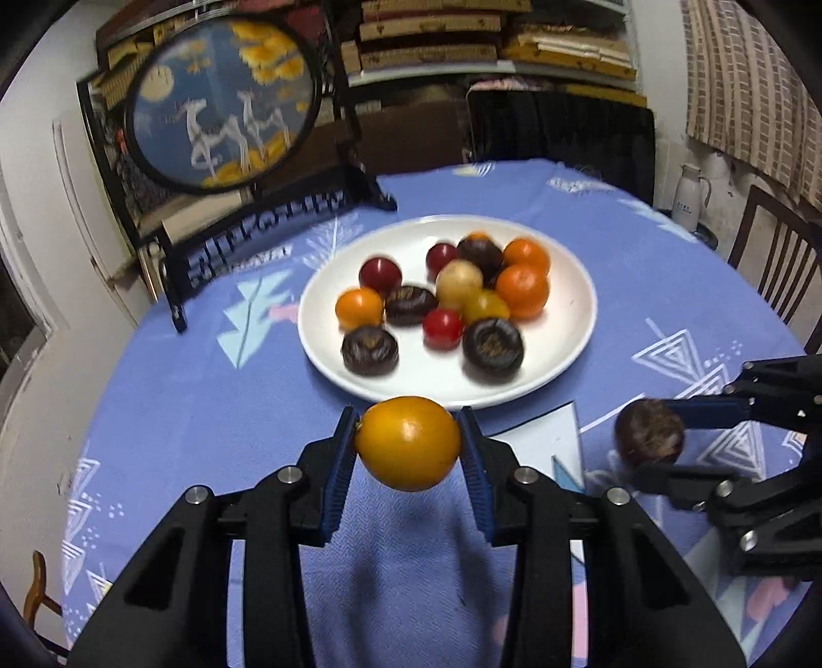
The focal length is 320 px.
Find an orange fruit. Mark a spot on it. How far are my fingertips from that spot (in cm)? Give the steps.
Where the fingertips would meet: pixel (405, 420), depth ~ 13.1 cm
Orange fruit: pixel (409, 443), depth ~ 9.9 cm
Forward = object depth - fingertip depth = 9.9 - 13.1 = -3.2 cm
Right of the fingertips ~ 0.1 cm
Down from the fingertips ~ 0.0 cm
Total distance = sqrt(forward**2 + right**2 + down**2) = sqrt((-3.2)**2 + 0.1**2 + 0.0**2) = 3.2 cm
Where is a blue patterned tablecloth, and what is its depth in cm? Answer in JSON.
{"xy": [206, 411], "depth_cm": 23.9}
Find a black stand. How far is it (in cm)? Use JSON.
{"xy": [221, 103], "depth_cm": 29.2}
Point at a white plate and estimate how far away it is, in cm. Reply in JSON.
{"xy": [571, 355], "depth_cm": 18.2}
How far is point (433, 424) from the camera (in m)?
0.104
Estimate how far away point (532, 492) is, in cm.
6.9
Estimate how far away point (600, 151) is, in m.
0.999
